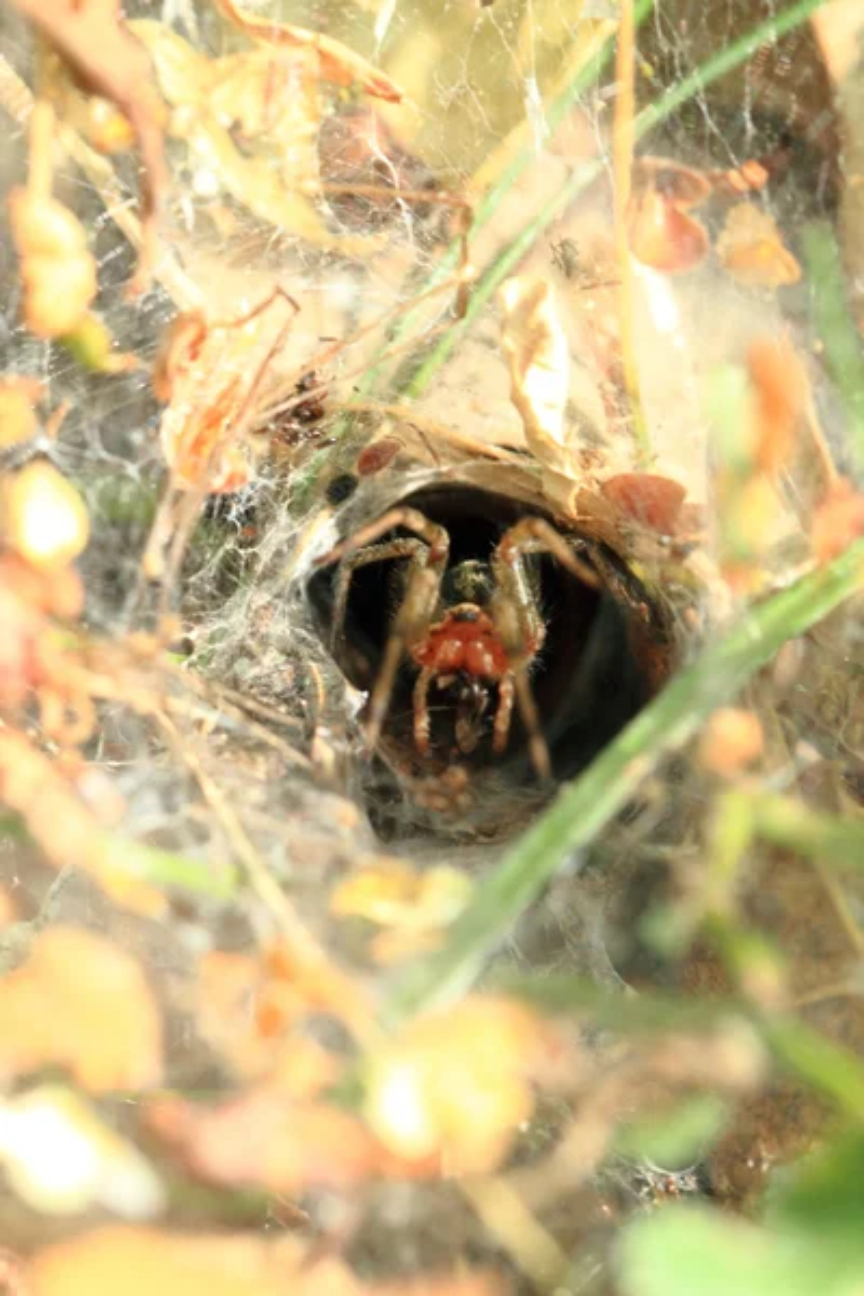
The brown dried leaf seen at x=271, y=1143 is at a depth of 96mm.
